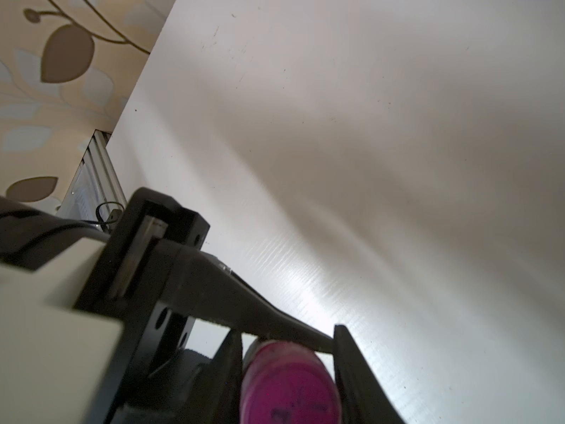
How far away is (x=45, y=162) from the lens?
490 mm

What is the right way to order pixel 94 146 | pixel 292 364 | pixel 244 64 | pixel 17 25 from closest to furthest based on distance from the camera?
pixel 292 364 < pixel 244 64 < pixel 17 25 < pixel 94 146

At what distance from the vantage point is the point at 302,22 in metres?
0.24

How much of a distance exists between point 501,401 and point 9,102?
704 millimetres

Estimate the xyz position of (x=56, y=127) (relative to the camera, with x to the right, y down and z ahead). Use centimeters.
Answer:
(-44.0, -15.3, 46.1)

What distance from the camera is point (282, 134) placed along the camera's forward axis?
0.24m

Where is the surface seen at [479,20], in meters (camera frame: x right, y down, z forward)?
(0.137, -0.124, 0.162)

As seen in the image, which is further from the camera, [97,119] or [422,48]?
[97,119]

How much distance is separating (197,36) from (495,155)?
0.37m

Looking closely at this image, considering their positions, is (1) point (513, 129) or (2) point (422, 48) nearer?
(1) point (513, 129)

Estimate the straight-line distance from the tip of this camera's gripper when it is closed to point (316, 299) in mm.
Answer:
112

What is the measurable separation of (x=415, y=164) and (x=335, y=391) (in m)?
0.15

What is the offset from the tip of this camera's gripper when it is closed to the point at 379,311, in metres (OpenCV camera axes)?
(0.071, 0.019, 0.081)

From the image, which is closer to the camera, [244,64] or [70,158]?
[244,64]

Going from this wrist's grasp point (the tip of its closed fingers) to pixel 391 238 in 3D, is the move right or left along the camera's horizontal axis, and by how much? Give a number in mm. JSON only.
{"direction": "right", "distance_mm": 80}

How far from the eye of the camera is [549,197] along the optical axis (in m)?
0.14

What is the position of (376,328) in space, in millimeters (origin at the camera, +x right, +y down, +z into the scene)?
(70, 80, 177)

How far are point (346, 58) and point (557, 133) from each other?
0.15 m

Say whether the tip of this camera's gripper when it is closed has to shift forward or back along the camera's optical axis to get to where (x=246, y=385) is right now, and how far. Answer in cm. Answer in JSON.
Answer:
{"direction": "back", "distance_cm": 2.4}

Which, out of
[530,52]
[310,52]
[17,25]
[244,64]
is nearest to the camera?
[530,52]

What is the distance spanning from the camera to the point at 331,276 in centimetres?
19.8

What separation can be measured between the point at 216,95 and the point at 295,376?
11.87 inches

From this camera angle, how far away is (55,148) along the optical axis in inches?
19.02

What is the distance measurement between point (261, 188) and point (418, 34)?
176 millimetres

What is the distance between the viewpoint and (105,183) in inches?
17.04

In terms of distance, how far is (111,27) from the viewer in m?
0.41

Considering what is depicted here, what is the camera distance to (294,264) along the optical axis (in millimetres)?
217
